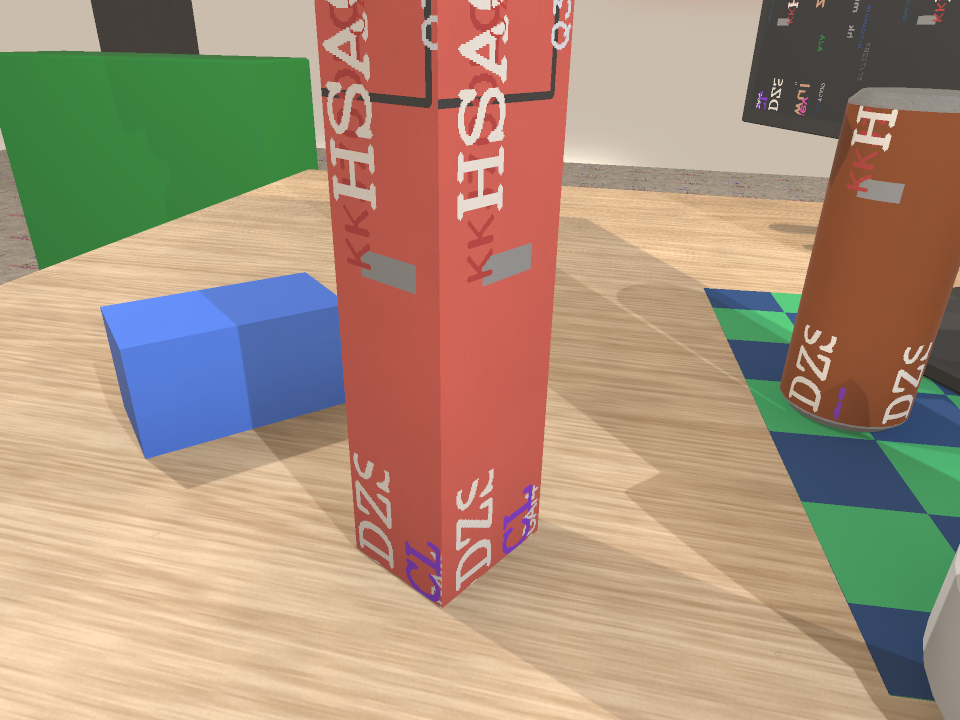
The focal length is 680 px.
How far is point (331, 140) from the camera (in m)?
0.162
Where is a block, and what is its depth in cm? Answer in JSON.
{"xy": [225, 359], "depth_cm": 26.5}
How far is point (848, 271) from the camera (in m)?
0.265
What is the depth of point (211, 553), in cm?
21.5
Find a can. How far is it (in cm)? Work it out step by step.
Pixel: (879, 261)
Endpoints: (845, 429), (926, 88)
Apparent size = sqrt((926 - 845)**2 + (429 - 88)**2) = 350 px
True size ~ 13.3 cm
Distance = focal length * true size / apparent size = 680 * 13.3 / 350 = 25.8 cm
